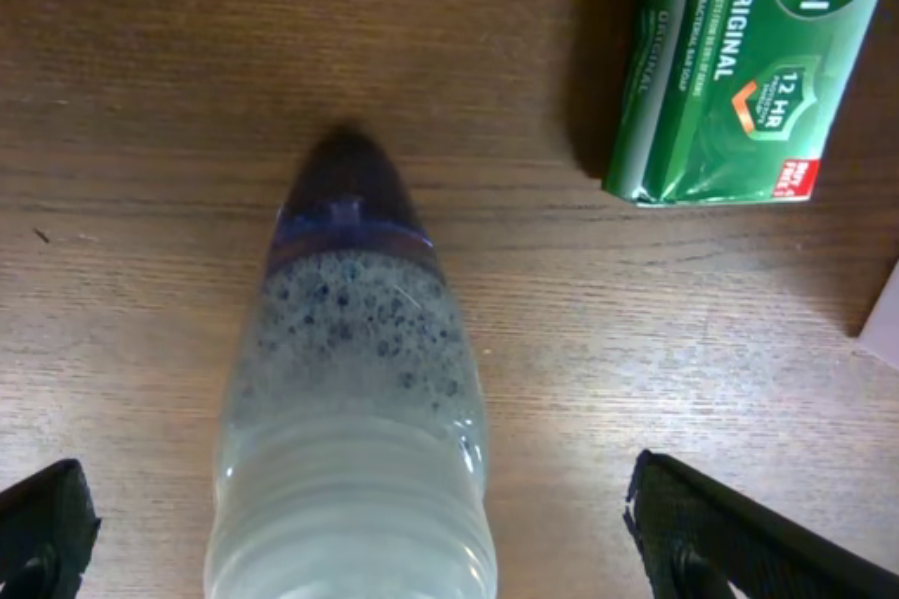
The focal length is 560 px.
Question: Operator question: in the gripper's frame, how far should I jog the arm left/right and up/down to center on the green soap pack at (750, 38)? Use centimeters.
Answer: 9.6 right, 6.7 up

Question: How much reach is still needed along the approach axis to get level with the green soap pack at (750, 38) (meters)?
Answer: 0.081

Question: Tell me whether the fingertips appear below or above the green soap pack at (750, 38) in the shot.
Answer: below

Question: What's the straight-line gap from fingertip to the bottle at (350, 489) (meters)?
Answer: 0.024

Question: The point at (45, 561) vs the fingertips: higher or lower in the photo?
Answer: lower

